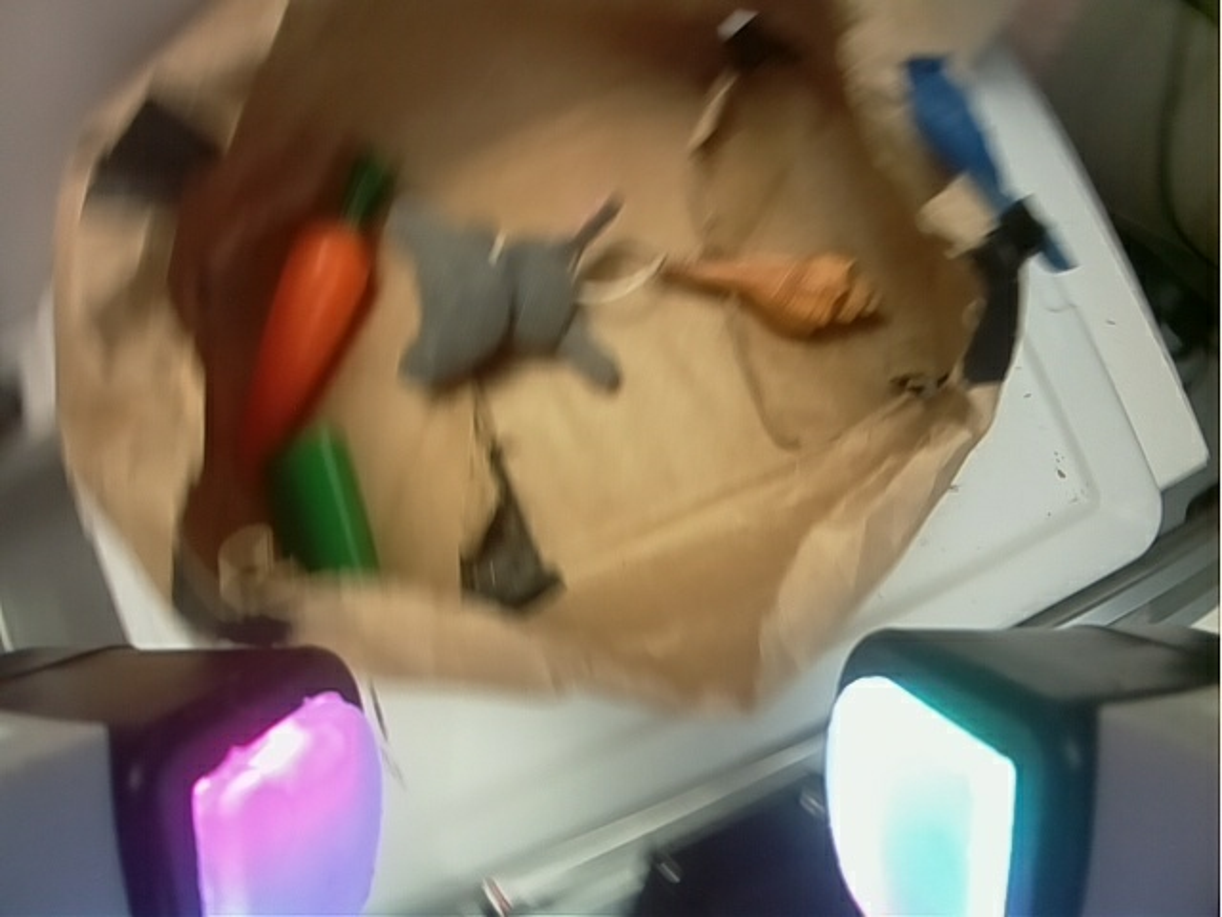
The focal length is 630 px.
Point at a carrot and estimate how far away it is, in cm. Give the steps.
Position in the image: (325, 277)
Edges: (270, 457), (363, 156)
Size in the image = sqrt((363 - 270)^2 + (457 - 156)^2) = 315 px
Actual size: about 12.3 cm
Distance from the camera = focal length * actual size / size in the image = 630 * 12.3 / 315 = 24.6 cm
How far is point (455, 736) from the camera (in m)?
0.24
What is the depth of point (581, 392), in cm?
24.6
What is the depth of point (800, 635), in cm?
12.3
